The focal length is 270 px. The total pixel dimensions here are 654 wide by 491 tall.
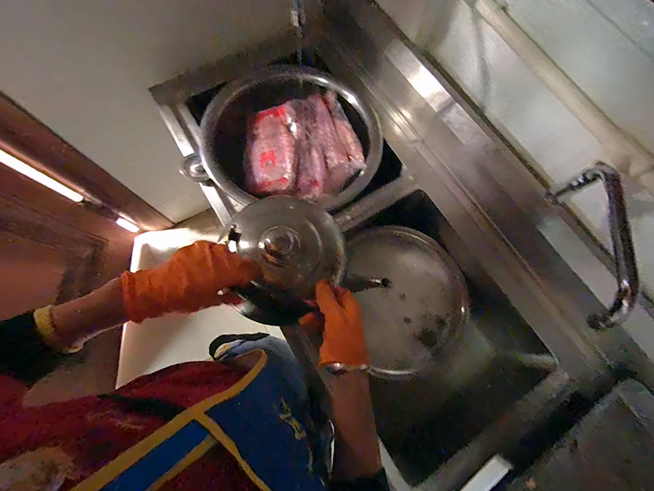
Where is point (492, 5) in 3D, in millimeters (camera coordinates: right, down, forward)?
(308, -445, 509)

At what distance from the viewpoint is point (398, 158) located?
71.2cm

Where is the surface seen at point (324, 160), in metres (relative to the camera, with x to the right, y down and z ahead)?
(-0.007, -0.228, 0.734)

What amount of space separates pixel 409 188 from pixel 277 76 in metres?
0.48

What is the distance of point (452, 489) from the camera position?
19.84 inches

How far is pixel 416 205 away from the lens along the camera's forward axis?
0.74 m

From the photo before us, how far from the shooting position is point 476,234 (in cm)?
74.6

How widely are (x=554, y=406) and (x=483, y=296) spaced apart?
262 millimetres

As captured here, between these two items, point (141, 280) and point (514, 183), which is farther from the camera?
point (514, 183)

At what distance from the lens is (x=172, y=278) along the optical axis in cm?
34.9

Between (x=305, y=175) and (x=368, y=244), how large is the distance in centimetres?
25.4

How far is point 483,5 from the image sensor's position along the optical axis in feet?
1.67

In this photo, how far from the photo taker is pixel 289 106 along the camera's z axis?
2.449ft

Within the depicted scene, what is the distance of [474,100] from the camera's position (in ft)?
2.17

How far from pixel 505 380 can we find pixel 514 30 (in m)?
0.73

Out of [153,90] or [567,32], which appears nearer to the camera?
[567,32]

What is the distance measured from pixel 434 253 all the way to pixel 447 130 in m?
0.32

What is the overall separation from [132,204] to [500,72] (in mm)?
1343

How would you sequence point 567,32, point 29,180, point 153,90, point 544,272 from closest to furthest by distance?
point 567,32 < point 544,272 < point 153,90 < point 29,180

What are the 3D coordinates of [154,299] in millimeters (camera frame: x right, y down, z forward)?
(-212, 65, 337)

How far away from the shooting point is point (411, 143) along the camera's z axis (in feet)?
2.39

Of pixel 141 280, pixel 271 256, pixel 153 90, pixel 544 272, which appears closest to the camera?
pixel 141 280

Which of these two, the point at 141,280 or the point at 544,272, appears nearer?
the point at 141,280
